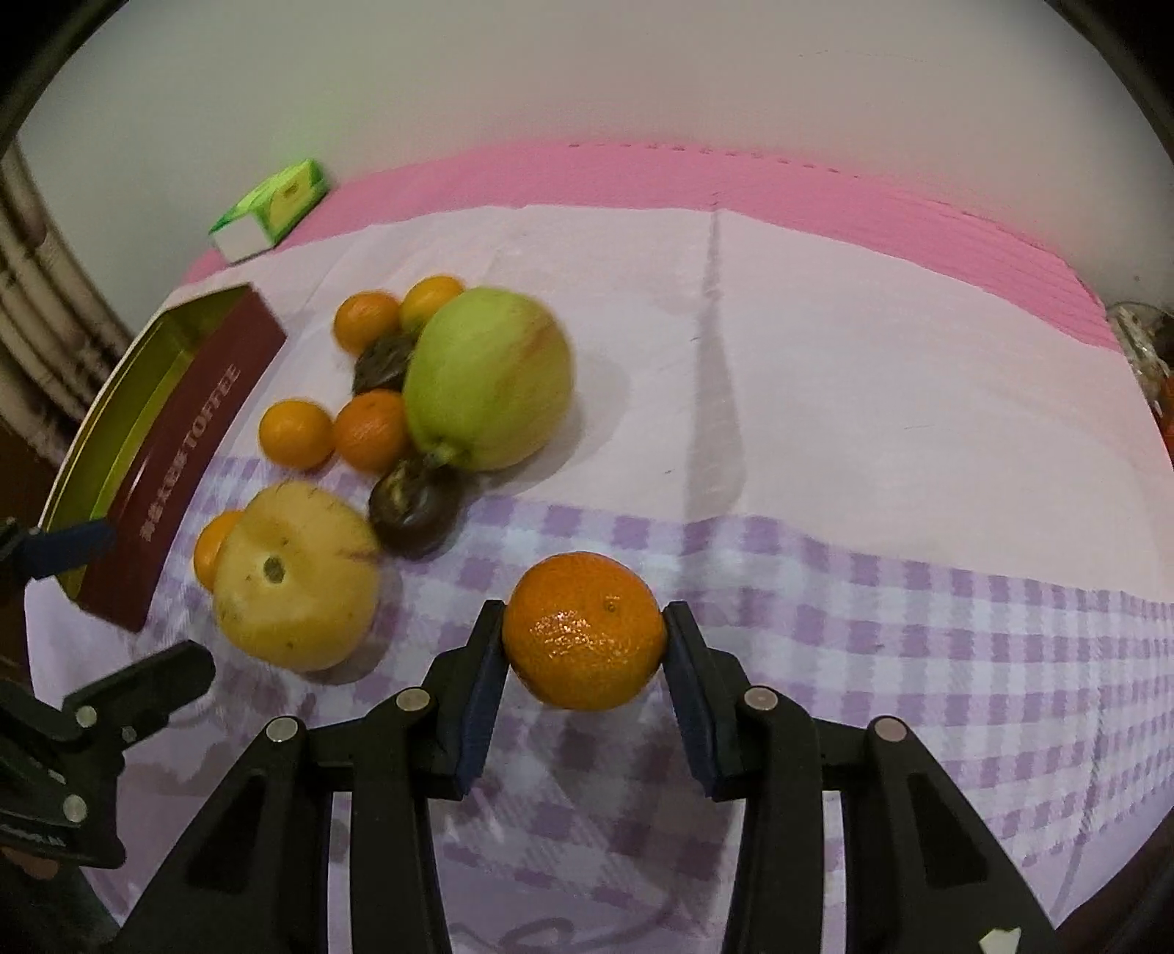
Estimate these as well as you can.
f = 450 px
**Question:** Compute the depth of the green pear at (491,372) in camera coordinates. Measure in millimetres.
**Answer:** 136mm

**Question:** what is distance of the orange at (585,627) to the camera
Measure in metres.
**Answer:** 0.096m

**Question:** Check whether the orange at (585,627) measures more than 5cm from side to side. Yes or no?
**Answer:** no

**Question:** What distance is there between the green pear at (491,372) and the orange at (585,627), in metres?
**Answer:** 0.084m

